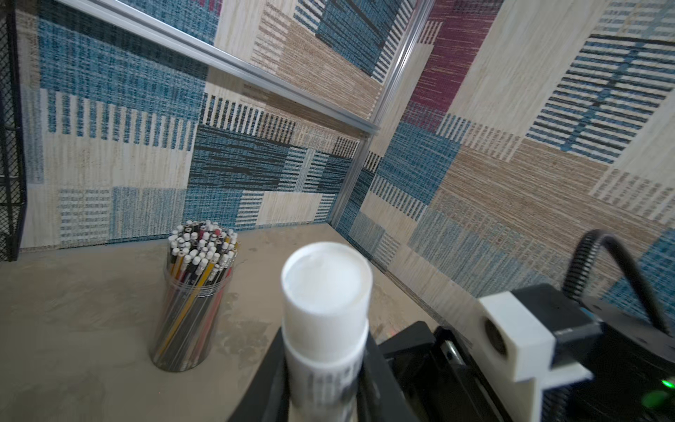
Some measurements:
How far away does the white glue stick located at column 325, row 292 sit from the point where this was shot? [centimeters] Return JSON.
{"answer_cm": 6.0}

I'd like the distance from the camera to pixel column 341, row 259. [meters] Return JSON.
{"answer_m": 0.066}

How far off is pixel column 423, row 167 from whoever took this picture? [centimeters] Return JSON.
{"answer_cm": 74.9}

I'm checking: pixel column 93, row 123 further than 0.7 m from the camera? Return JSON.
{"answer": false}

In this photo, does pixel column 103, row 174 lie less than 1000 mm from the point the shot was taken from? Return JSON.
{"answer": true}

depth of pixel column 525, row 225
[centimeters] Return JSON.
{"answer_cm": 58.4}

